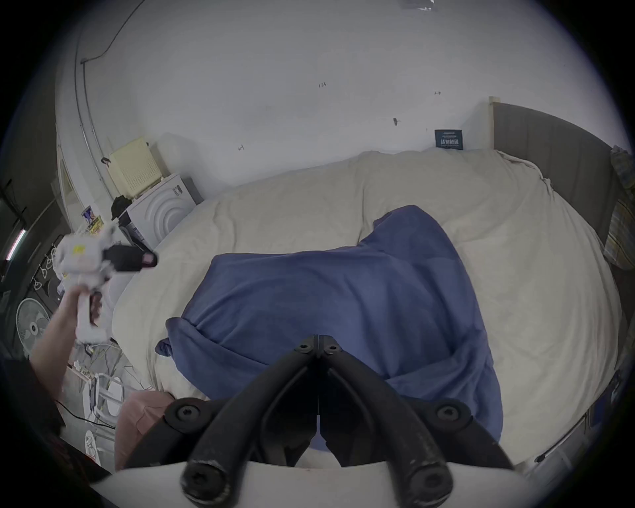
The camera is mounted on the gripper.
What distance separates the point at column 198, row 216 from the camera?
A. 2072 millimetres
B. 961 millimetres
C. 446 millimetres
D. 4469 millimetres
B. 961 millimetres
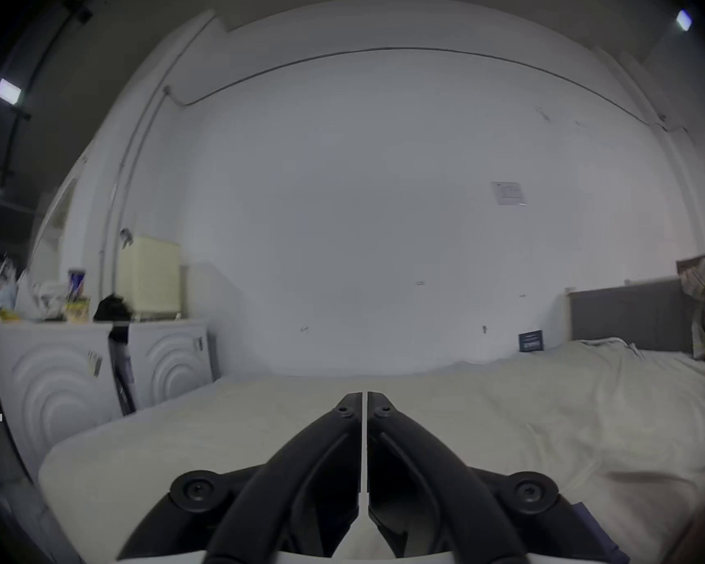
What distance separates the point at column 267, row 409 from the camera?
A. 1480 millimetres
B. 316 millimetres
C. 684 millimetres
C. 684 millimetres
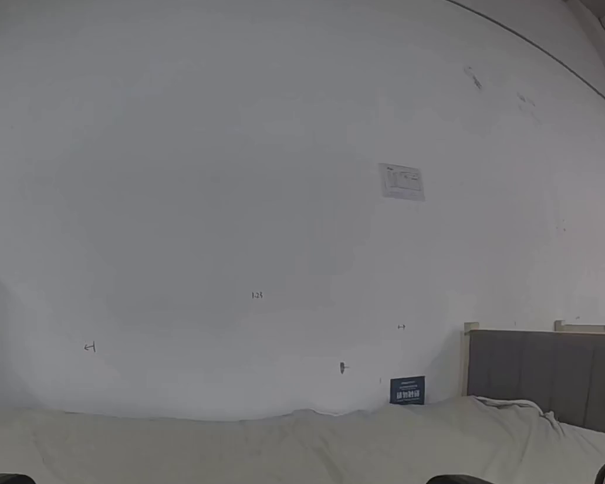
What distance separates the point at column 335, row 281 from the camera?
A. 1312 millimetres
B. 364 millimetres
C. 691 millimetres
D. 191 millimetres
A. 1312 millimetres
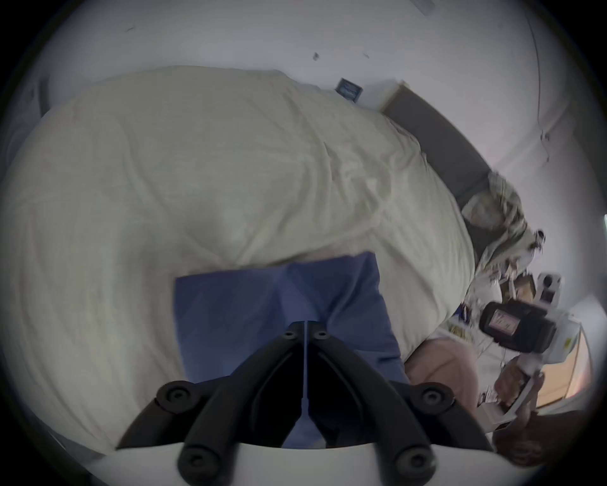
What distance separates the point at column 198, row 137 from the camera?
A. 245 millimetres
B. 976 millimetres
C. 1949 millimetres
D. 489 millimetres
A. 245 millimetres
